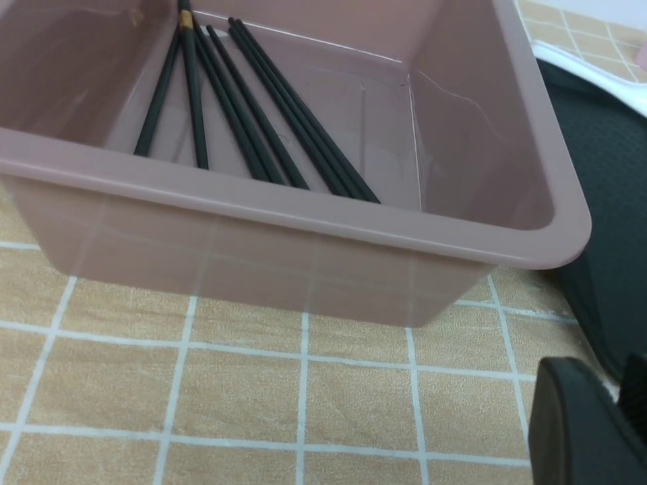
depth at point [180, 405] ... 0.23 m.
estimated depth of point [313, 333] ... 0.27 m.
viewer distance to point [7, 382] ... 0.22 m.
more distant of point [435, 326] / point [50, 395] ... Point [435, 326].
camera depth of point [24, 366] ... 0.23 m.
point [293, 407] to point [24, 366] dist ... 0.10 m.
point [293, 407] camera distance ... 0.24 m.
